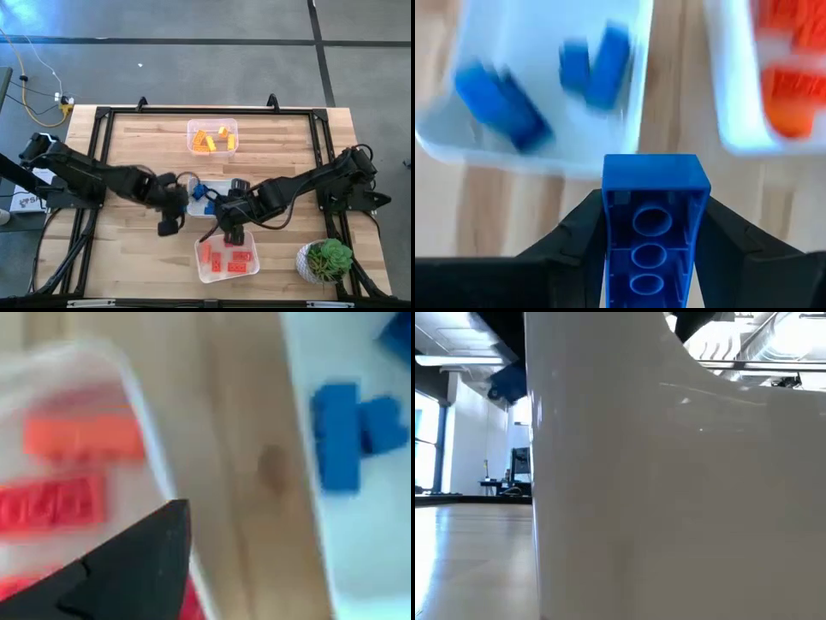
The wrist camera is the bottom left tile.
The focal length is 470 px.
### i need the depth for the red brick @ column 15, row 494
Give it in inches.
Roughly 11.4 in.

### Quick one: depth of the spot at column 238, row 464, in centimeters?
I'd estimate 29.0 cm.

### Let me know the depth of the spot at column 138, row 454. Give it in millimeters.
Maybe 283 mm.

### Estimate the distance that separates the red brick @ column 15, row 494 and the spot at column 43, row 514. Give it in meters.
They're about 0.021 m apart.

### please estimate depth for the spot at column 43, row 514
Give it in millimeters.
Somewhere near 286 mm.

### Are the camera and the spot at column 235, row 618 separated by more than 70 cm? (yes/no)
no

